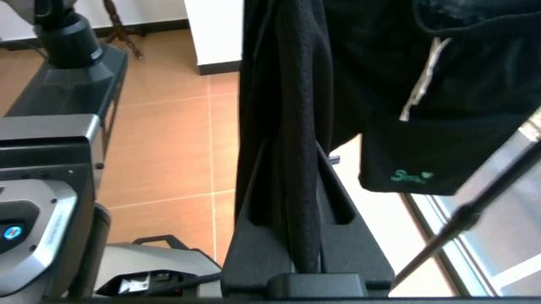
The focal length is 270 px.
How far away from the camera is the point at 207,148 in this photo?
161.9 centimetres

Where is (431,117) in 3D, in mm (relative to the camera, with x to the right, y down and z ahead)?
(329, -70, 546)

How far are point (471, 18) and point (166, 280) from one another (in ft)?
3.46

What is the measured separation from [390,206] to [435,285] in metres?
0.39

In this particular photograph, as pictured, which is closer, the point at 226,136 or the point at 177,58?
the point at 226,136

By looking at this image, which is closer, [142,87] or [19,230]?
[19,230]

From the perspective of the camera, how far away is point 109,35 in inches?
95.01

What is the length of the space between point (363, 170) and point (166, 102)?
157.1cm

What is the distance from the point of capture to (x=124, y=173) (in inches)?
58.22

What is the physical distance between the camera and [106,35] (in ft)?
7.99

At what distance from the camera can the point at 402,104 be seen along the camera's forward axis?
21.83 inches

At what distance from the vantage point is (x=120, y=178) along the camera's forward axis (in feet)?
4.77

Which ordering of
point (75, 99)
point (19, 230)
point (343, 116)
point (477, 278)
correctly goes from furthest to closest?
point (477, 278), point (343, 116), point (75, 99), point (19, 230)

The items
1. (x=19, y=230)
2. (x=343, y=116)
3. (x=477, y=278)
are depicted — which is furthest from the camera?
(x=477, y=278)

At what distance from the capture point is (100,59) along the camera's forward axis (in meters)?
0.50

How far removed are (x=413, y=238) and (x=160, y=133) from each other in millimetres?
1511

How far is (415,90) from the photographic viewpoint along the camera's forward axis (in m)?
0.51

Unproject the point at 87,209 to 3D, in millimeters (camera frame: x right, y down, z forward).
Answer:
(-259, 81, 382)

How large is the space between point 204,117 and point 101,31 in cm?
151.9

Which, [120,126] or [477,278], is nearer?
[477,278]

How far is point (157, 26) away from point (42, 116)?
2.46 metres

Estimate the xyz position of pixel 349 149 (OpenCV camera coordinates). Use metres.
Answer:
(0.479, -0.014, 1.619)

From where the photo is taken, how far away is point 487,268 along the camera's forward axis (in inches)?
44.24
